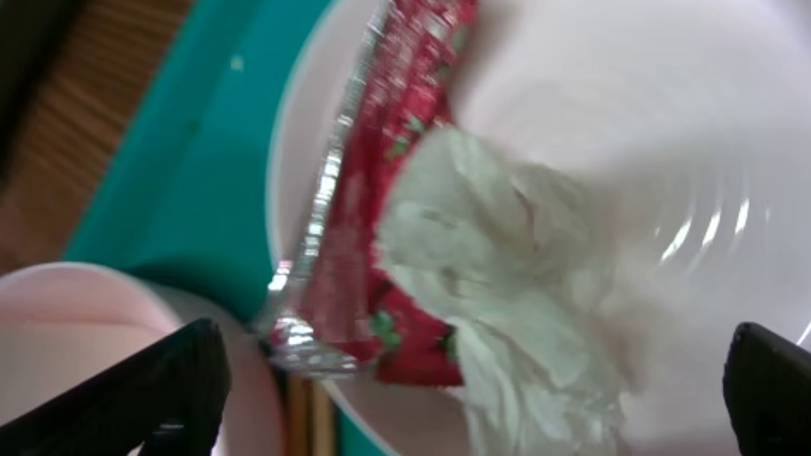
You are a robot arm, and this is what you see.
wrist-cam end effector alignment to the red wrapper near (402, 98) = 2.2 cm to the left and 1.5 cm up.
the plate near (703, 98) alignment move from the tool axis = 6.9 cm to the right and 1.4 cm up.
the plate near (703, 98) axial distance ahead of gripper = 8.9 cm.
the red wrapper near (402, 98) distance to camera = 16.7 cm.
